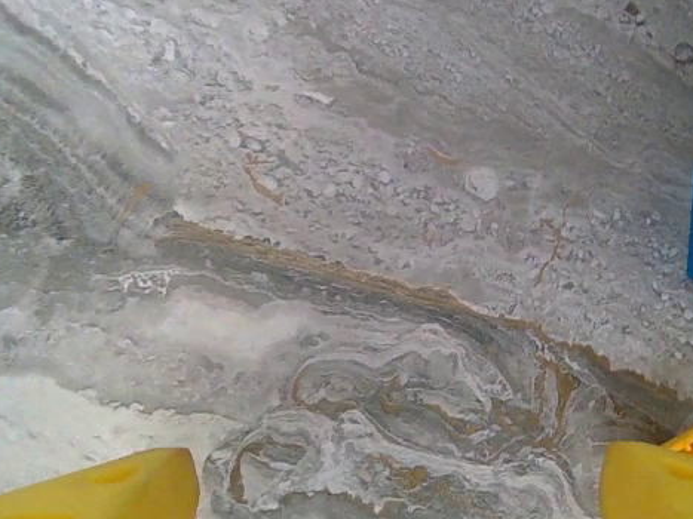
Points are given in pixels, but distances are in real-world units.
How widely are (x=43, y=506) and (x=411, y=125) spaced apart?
0.430 ft

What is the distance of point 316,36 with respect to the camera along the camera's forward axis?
0.17m

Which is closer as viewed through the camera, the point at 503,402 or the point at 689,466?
the point at 689,466

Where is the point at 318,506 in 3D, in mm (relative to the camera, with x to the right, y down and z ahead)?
(-7, 62, 148)

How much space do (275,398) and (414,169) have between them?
0.242 feet

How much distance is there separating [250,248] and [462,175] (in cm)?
6.4

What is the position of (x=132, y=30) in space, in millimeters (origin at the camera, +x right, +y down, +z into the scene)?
(-58, -62, 161)

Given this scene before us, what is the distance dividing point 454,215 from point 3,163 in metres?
0.12

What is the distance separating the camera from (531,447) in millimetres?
158

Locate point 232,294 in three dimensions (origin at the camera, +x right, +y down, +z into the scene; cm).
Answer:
(-2.9, 0.9, 15.4)

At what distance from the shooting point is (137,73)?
16.0cm

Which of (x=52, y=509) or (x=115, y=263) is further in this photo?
(x=115, y=263)

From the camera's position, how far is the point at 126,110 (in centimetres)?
15.8

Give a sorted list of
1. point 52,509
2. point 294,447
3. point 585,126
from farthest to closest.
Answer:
point 585,126 → point 294,447 → point 52,509

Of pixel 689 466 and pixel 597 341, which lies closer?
pixel 689 466

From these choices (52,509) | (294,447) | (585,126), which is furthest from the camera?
(585,126)

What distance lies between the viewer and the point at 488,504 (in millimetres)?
154

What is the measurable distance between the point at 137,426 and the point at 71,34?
0.340ft

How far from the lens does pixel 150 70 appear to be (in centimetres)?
16.0

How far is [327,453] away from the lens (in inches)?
5.91

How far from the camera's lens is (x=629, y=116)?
181 millimetres

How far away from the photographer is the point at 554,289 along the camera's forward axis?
0.549 ft
